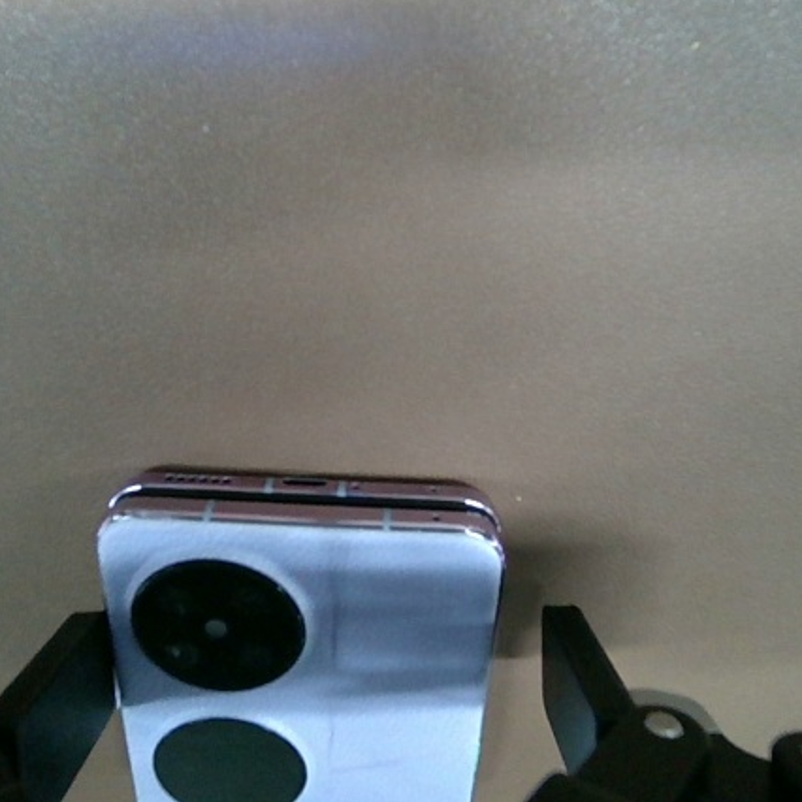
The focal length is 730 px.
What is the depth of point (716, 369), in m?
0.123
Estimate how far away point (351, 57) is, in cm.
10.4
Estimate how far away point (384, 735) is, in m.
0.140
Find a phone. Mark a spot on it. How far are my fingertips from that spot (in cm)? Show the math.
Where the fingertips would meet: at (329, 620), depth ~ 16.4 cm
Phone: at (304, 620), depth ~ 12.8 cm
Ahead = object depth - fingertip depth = 12.8 - 16.4 = -3.6 cm
Right of the fingertips ~ -0.2 cm
Down from the fingertips ~ -1.3 cm
Total distance = sqrt(ahead**2 + right**2 + down**2) = sqrt((-3.6)**2 + (-0.2)**2 + (-1.3)**2) = 3.8 cm
